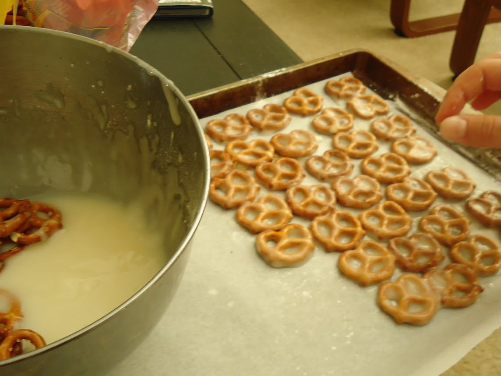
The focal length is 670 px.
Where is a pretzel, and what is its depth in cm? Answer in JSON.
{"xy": [407, 299], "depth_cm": 49.4}
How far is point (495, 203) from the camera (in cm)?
56.2
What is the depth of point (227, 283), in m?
0.498
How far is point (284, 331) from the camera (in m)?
0.472
